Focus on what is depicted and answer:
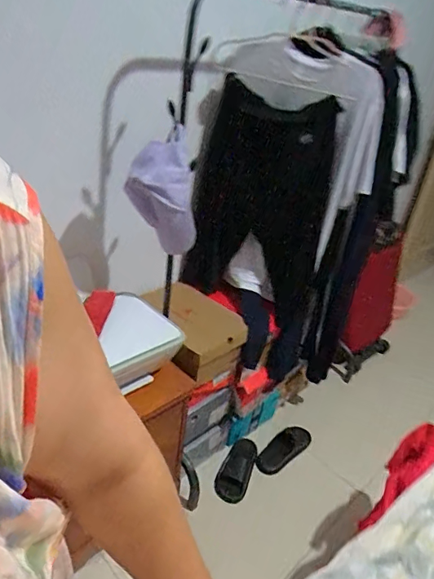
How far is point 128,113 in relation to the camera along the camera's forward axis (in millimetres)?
1113

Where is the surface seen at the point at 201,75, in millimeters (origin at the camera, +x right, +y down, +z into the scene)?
(-41, -577, 1223)

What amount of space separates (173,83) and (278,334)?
848 millimetres

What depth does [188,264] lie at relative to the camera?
179.4 cm

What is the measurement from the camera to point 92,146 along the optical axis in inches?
46.67

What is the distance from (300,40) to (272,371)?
3.397ft

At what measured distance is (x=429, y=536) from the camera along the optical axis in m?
0.815

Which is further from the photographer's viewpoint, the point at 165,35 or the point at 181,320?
the point at 181,320

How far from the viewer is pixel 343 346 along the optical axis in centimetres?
197.8

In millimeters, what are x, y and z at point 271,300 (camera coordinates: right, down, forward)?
(189, 38, 1576)

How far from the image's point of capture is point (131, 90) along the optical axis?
3.551 feet

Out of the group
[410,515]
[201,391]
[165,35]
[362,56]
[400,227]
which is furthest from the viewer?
[400,227]

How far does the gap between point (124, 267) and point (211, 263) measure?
0.502m

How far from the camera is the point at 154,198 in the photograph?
1050mm

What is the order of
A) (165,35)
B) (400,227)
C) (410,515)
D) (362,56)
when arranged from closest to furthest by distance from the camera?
(410,515)
(165,35)
(362,56)
(400,227)

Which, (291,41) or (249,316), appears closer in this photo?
(291,41)

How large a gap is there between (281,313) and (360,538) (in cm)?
85.0

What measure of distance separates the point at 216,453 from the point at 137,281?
0.716m

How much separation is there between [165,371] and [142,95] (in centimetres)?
70.1

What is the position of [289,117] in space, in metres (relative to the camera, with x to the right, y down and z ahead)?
(0.190, -0.454, 1.194)

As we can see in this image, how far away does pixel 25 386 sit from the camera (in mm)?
246

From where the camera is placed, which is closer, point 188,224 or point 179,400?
point 188,224

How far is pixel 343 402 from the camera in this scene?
1.879 metres
